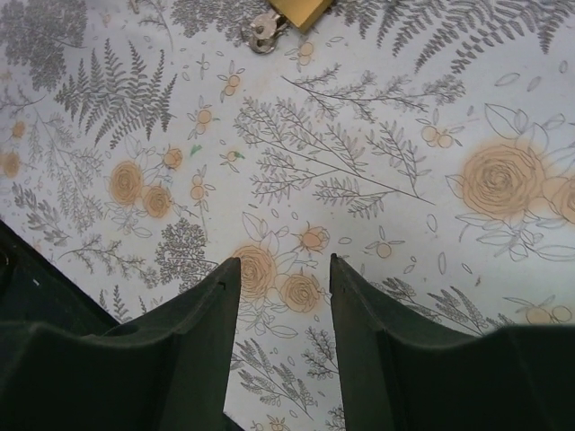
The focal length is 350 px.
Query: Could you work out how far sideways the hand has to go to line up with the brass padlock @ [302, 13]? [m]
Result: Right by 0.010 m
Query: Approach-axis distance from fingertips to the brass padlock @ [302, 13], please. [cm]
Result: 17.2 cm
